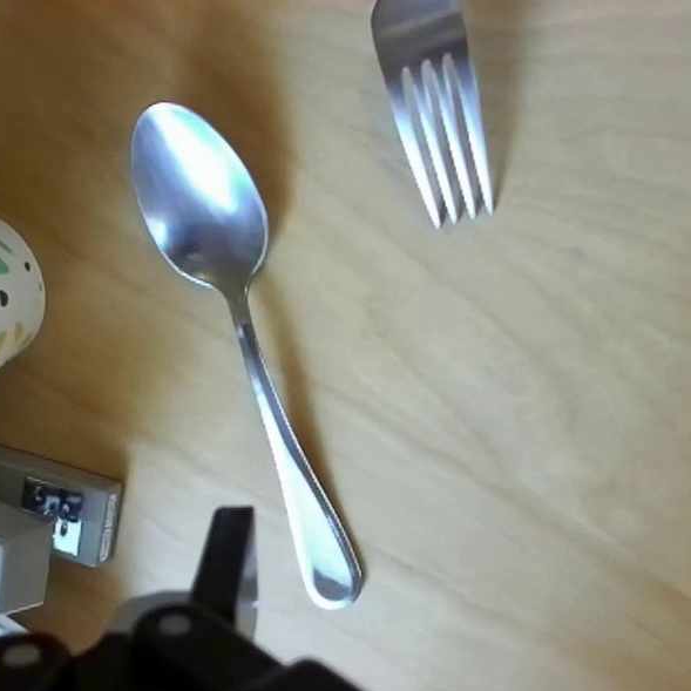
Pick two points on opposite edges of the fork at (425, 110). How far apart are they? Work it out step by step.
Physical span ≈ 2.7 cm
Edges: (393, 117), (478, 99)
Apparent span = √((478 - 393)² + (117 - 99)²) = 87 px
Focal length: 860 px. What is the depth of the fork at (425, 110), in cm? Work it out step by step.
Depth = focal length × physical span / apparent span = 860 × 2.7 / 87 = 26.7 cm
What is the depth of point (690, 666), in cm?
32.8
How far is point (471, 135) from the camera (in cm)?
27.6
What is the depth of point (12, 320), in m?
0.302
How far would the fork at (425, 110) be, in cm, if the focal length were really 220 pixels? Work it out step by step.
Depth = focal length × physical span / apparent span = 220 × 2.7 / 87 = 6.8 cm
